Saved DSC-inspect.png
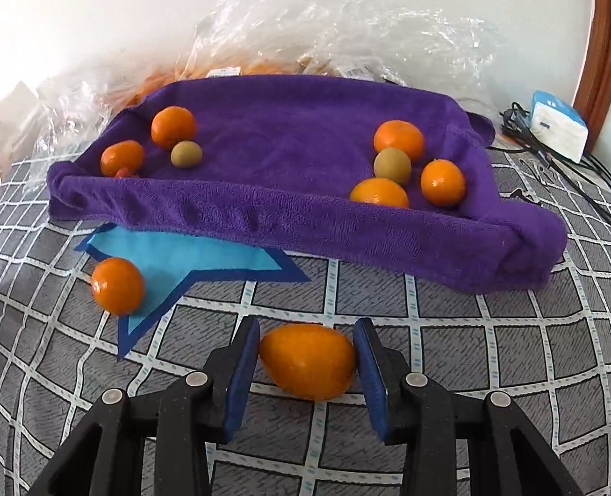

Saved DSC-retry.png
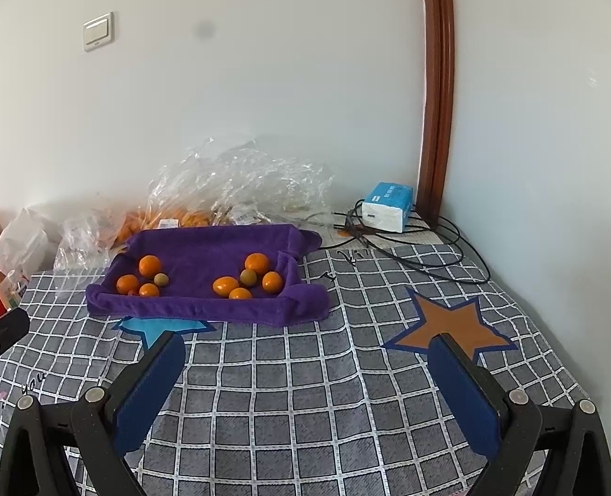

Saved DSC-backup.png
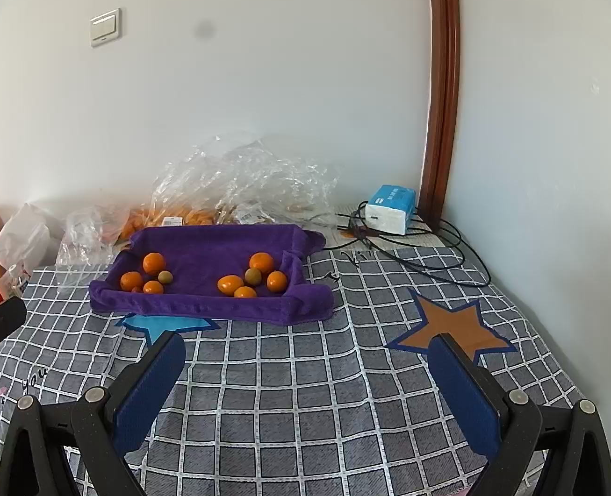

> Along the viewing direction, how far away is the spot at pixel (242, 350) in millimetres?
I'd estimate 350 millimeters.
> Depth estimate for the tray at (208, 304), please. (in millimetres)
Maybe 385 millimeters.
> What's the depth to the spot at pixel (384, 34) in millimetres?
About 517 millimeters.
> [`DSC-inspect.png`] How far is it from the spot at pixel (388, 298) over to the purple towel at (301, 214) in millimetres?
They're about 62 millimeters apart.
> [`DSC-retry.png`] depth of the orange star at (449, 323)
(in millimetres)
366 millimeters, roughly.
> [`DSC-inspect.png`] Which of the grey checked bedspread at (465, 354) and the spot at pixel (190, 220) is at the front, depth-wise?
The grey checked bedspread at (465, 354).
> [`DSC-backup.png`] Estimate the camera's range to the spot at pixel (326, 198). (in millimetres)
I'd say 628 millimeters.
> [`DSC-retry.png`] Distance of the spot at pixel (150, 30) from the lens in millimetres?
About 438 millimeters from the camera.
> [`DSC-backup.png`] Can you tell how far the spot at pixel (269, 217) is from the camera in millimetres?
Around 581 millimeters.
